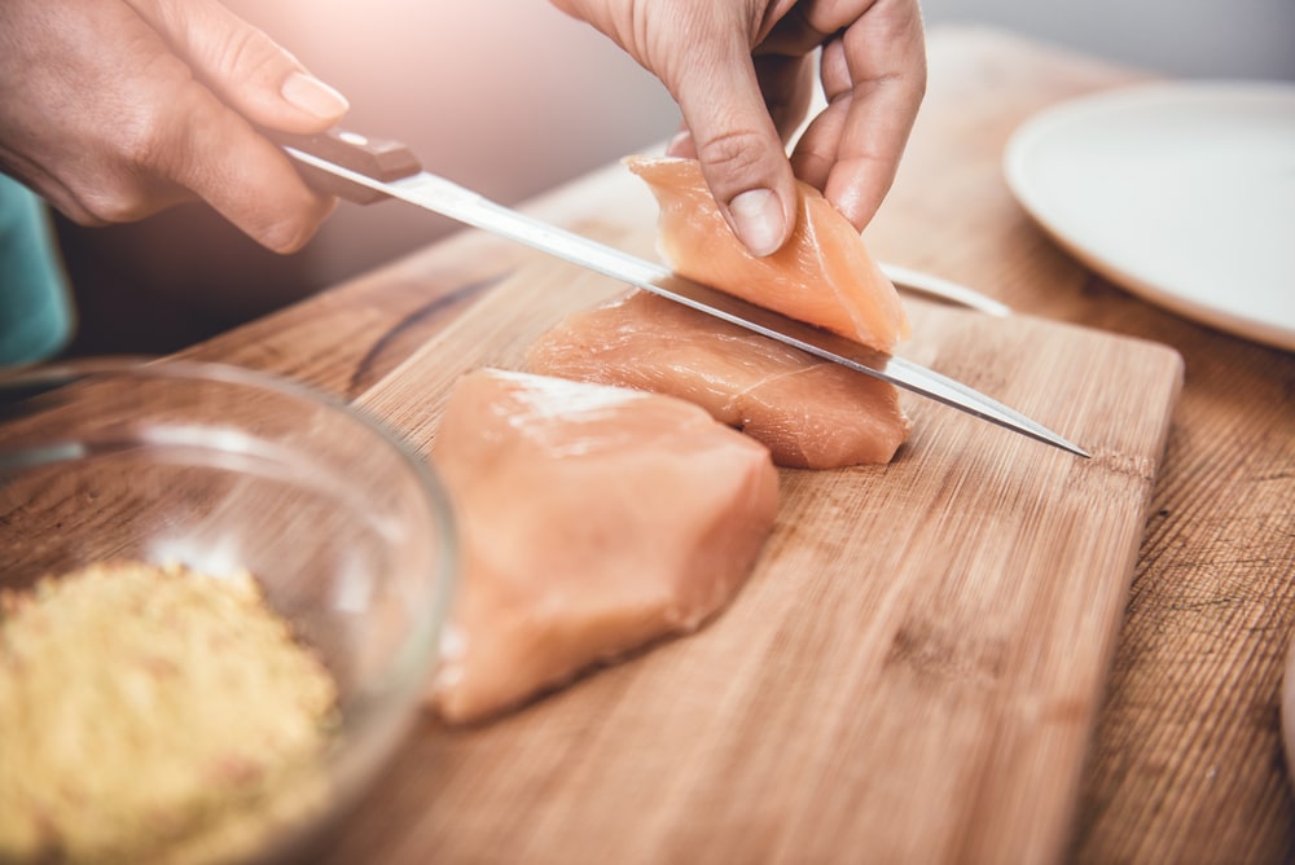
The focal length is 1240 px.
| more remote of the raw chicken breast located at (732, 380) and the surface at (702, 556) | The raw chicken breast located at (732, 380) |
| the knife located at (452, 201) distance to camera | 14.0in |
| the surface at (780, 405) range from camera | 13.4in |
| camera-to-surface at (751, 194) distance | 13.3in |
| camera-to-surface at (33, 553) distance | 12.2in |
| estimated 3D distance, the knife located at (452, 201) to the raw chicken breast located at (732, 380) | 3.7in |
| line length the surface at (751, 194) to the surface at (780, 405) | 2.3in |
